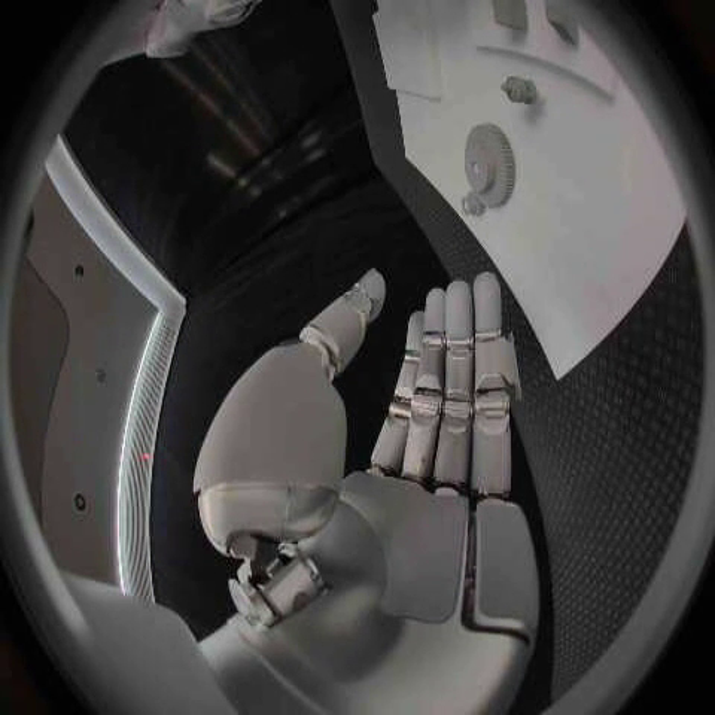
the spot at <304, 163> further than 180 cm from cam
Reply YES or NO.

NO

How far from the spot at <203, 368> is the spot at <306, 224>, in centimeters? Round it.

97 cm or so.

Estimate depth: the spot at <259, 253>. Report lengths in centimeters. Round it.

Estimated at 119 cm.

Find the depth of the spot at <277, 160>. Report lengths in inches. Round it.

Looks like 33 in.

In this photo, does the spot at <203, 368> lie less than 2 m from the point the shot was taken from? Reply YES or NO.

YES

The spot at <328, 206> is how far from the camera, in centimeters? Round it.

111 cm or so.

